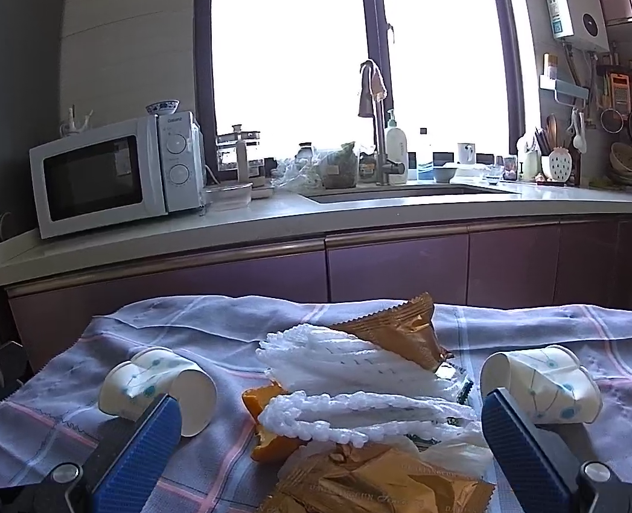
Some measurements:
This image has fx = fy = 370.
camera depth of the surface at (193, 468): 21.2 centimetres
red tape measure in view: no
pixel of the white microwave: (116, 174)
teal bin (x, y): no teal bin in this image
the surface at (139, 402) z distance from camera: 23.3 centimetres
